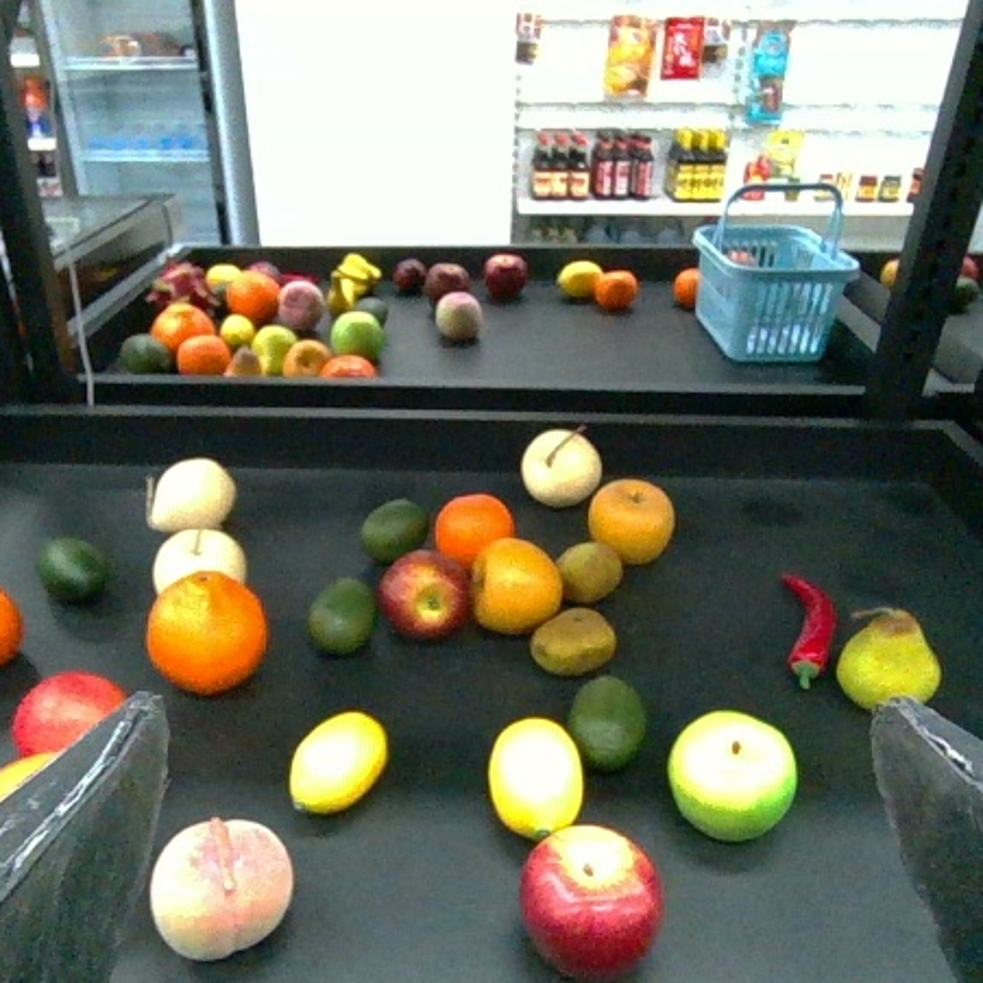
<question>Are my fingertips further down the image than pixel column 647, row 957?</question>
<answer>No.</answer>
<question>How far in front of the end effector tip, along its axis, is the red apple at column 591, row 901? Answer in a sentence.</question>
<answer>Measured along the approach axis, the fingertips are short of the red apple at column 591, row 901 by 0.242m.</answer>
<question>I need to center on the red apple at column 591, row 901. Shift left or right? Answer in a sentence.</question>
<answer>To reach the red apple at column 591, row 901, the hand has to go right.</answer>
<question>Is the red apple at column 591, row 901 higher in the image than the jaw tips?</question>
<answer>No.</answer>
